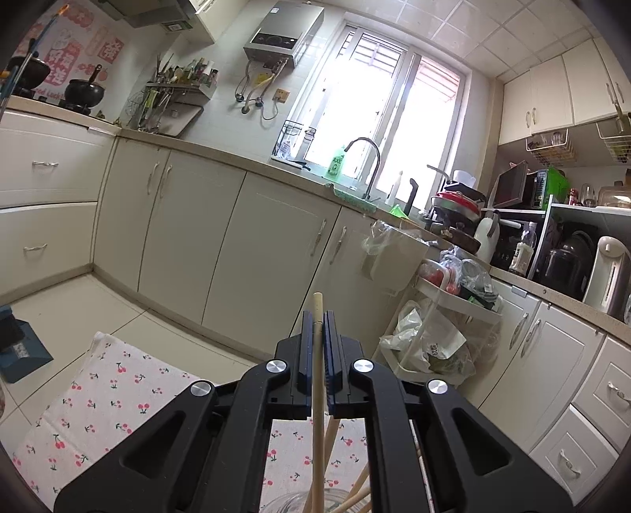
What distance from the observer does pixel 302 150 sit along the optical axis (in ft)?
4.687

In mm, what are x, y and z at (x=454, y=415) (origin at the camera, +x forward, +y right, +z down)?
(48, 39, 44)

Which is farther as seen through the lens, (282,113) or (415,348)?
(282,113)

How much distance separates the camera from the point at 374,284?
2.946 ft

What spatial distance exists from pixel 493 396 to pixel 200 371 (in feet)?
3.720

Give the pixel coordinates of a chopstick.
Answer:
(318, 395)

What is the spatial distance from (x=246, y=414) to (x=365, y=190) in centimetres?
144.9

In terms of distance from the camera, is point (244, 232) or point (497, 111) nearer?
point (244, 232)

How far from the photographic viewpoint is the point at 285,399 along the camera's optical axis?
0.207 feet

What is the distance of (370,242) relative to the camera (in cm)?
83.0

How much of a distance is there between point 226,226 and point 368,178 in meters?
0.953

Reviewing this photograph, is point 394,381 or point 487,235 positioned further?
point 487,235

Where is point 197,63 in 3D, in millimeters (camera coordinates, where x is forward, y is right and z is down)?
(1127, -794, -1327)

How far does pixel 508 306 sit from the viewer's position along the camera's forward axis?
720 millimetres

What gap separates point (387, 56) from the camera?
1347mm

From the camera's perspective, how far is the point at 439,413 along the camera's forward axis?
1.86 inches

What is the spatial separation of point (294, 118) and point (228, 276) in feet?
3.515

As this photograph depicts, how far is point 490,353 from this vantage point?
2.339ft
